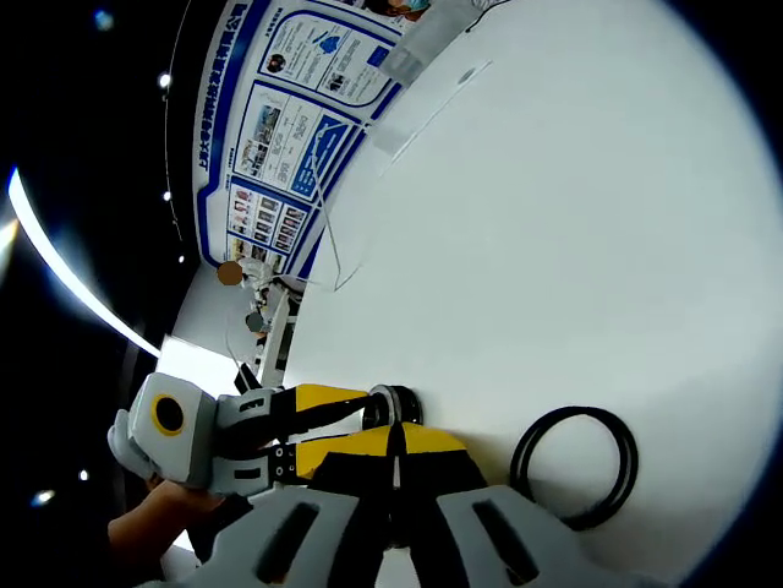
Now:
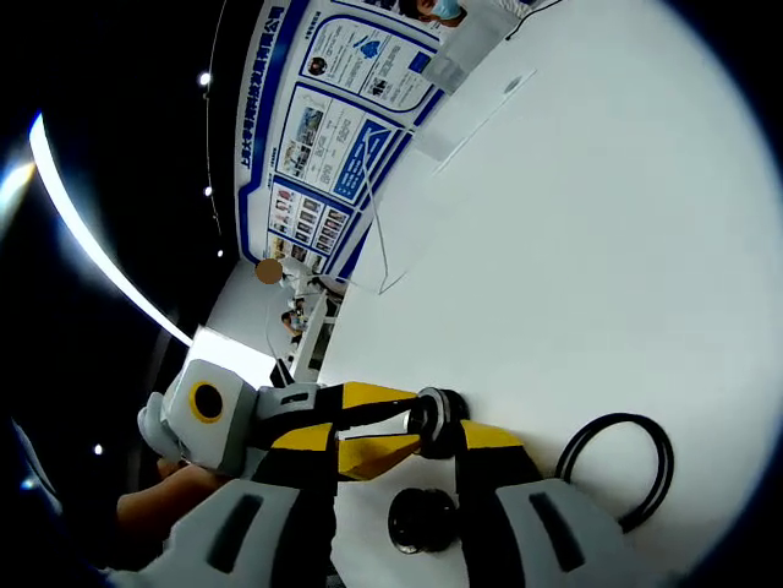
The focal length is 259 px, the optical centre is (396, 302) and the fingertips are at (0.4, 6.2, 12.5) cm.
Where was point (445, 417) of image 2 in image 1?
[396, 414]
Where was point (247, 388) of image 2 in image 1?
[206, 398]
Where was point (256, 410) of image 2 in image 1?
[216, 420]
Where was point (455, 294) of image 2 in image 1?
[405, 287]
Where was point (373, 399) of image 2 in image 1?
[325, 401]
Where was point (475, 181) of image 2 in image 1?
[424, 173]
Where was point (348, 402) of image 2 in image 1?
[301, 405]
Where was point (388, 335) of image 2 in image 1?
[344, 330]
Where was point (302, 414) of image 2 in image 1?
[260, 420]
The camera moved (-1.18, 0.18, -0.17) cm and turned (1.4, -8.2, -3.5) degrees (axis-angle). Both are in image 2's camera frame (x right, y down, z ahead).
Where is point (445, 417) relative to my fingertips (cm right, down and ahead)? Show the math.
In image 1: (396, 414)
Lens distortion: too large to triangulate
Depth by eye ≈ 12.6 cm
Right of the camera ≈ 2.6 cm
Down from the camera ≈ 6.1 cm
Offset = (right, down, depth) − fingertips = (2.6, 6.1, 12.6) − (0.4, 6.2, 12.5) = (2.2, -0.1, 0.1) cm
Would closing now pinch that exact spot? maybe
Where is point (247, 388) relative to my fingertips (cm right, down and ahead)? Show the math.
In image 1: (206, 398)
Lens distortion: too large to triangulate
Depth by eye ≈ 14.8 cm
Right of the camera ≈ -10.1 cm
Down from the camera ≈ 5.8 cm
Offset = (right, down, depth) − fingertips = (-10.1, 5.8, 14.8) − (0.4, 6.2, 12.5) = (-10.5, -0.4, 2.3) cm
Would closing now pinch that exact spot? no
